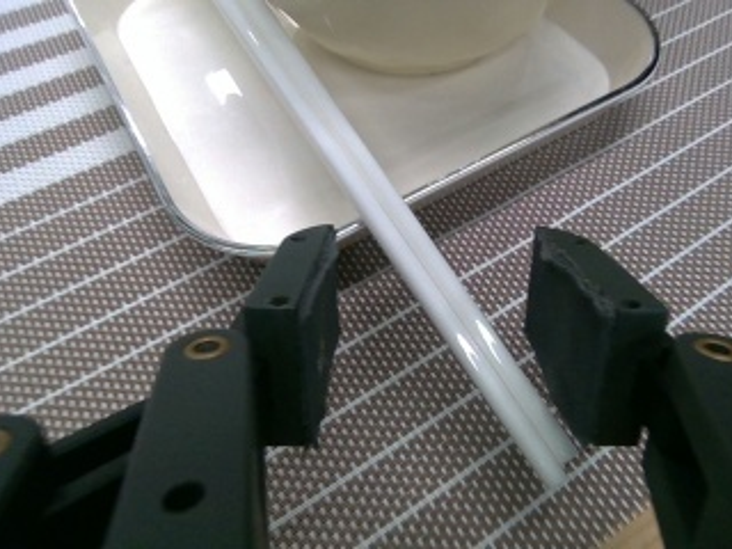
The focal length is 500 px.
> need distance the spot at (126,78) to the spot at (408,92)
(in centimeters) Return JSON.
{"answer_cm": 8.7}
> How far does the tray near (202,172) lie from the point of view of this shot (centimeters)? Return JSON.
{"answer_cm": 14.3}
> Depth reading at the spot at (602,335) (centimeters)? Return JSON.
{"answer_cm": 7.1}
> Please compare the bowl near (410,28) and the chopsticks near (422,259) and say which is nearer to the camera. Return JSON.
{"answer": "chopsticks"}
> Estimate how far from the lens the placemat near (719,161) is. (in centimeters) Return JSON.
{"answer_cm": 14.0}
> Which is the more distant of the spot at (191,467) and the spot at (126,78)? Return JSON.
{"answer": "spot at (126,78)"}
